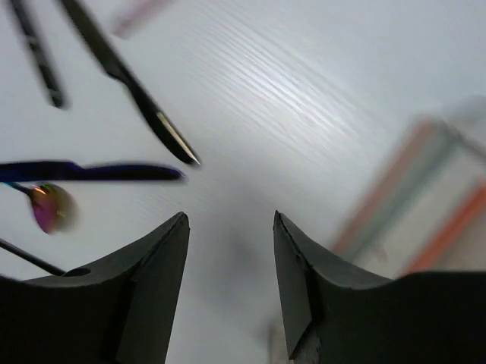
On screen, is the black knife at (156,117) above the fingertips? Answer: yes
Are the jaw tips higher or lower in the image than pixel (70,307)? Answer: higher
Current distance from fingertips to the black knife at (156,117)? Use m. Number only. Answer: 0.139
